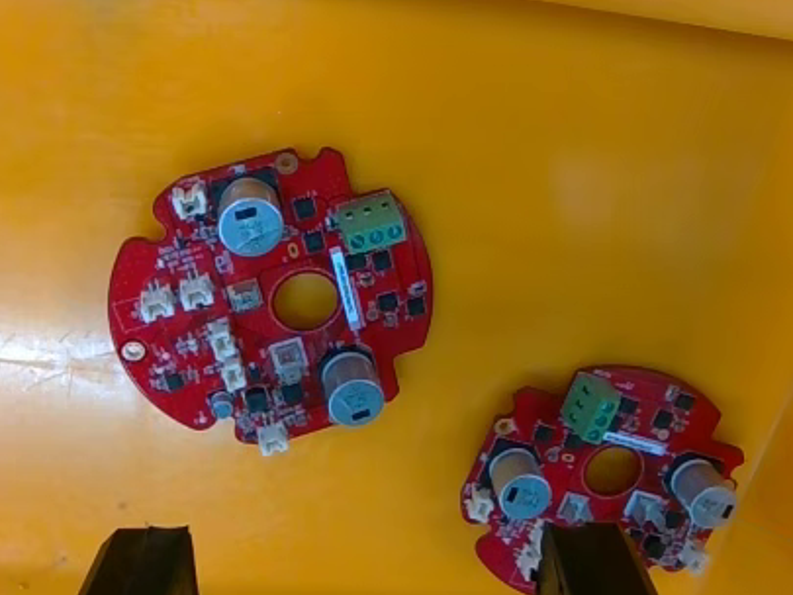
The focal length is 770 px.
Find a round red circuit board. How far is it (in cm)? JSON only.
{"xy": [196, 329], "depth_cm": 21.5}
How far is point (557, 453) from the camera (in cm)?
24.6
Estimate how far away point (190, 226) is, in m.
0.203
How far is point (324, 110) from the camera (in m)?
0.205
